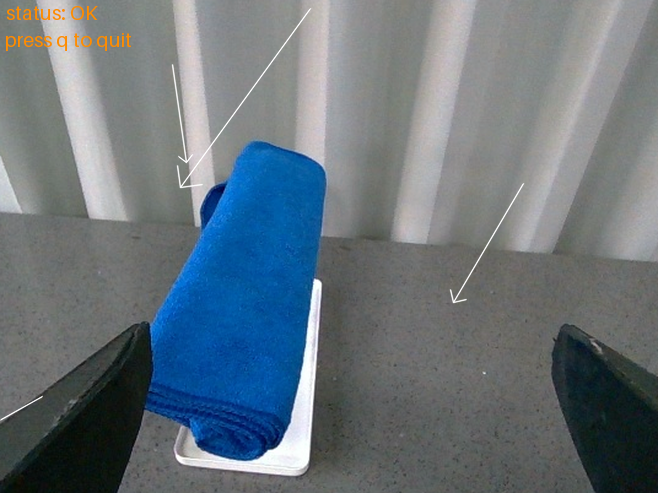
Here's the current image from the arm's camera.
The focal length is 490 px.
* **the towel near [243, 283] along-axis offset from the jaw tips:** 8 inches.
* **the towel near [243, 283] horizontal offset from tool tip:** Left: 2 inches.
